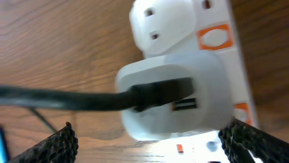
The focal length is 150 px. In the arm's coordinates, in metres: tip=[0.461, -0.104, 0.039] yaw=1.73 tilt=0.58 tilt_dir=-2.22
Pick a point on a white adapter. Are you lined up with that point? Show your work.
White adapter: at (158, 121)
Where the gripper would land: (142, 134)
Gap right in the picture: about 0.013 m
Gap up in the picture: about 0.012 m
Picture right, in the arm's axes = (cos(yaw), sin(yaw)) = (cos(1.73), sin(1.73)) = (-0.159, 0.987)
Picture up, in the arm's axes = (-sin(yaw), cos(yaw)) = (-0.987, -0.159)
Move = gap right * picture right + gap up * picture up = 0.013 * (-0.159, 0.987) + 0.012 * (-0.987, -0.159) = (-0.014, 0.011) m
Goal = tip + move = (0.461, -0.104) + (-0.014, 0.011) = (0.447, -0.093) m
Length of the move = sqrt((-0.014)^2 + 0.011^2) = 0.018 m
Lined up (within 0.02 m)? 0.018 < 0.02, so yes
